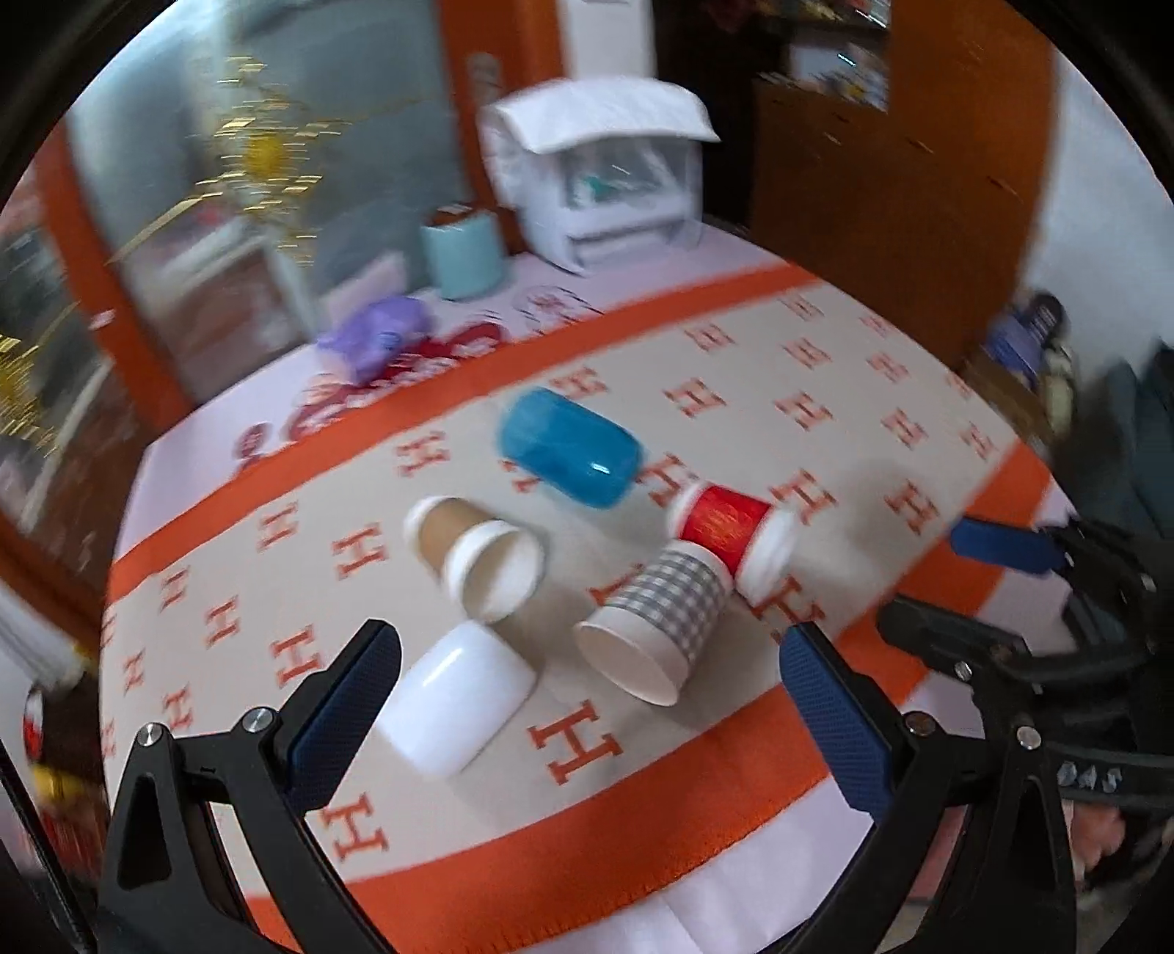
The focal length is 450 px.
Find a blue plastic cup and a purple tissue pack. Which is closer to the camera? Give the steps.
Blue plastic cup: at (585, 455), depth ≈ 33.6 cm
Purple tissue pack: at (365, 343), depth ≈ 48.4 cm
Compare the depths: 33.6 < 48.4
Closer to the camera: blue plastic cup
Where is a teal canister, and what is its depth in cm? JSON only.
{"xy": [462, 236], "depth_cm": 52.6}
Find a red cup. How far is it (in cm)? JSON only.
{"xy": [752, 534], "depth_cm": 26.6}
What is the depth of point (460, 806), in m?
0.231
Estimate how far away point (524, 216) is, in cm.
60.6
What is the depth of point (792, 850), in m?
0.195
